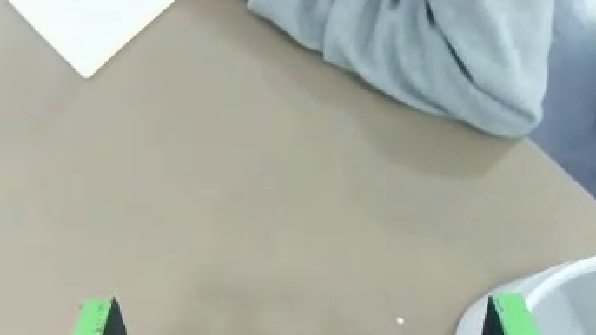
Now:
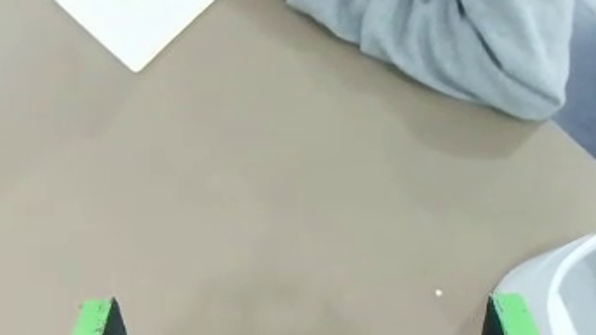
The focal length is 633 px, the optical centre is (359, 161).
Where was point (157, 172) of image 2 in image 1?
[104, 184]
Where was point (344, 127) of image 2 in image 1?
[304, 141]
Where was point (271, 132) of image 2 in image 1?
[226, 145]
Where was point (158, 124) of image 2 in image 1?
[108, 133]
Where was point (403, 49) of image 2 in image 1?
[368, 58]
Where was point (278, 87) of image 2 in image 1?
[235, 97]
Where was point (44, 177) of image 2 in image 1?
out of view
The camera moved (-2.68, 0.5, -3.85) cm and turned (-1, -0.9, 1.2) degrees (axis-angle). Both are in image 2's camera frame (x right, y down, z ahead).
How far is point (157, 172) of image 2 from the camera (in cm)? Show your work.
Same point in image 1: (104, 184)
Lens distortion: too large to triangulate
Estimated depth ≈ 55.7 cm
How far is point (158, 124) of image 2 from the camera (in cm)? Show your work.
Same point in image 1: (108, 133)
Lens distortion: too large to triangulate
Estimated depth ≈ 56.9 cm
